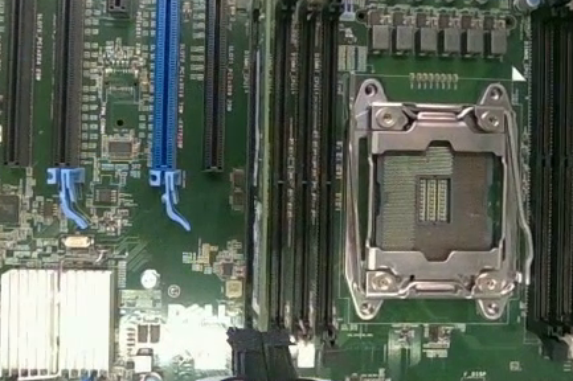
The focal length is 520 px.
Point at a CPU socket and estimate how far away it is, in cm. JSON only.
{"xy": [437, 229], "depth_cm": 22.4}
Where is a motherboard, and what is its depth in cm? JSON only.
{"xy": [302, 93], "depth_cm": 22.4}
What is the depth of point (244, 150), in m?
0.224
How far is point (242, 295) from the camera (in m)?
0.222
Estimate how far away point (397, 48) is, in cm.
22.2
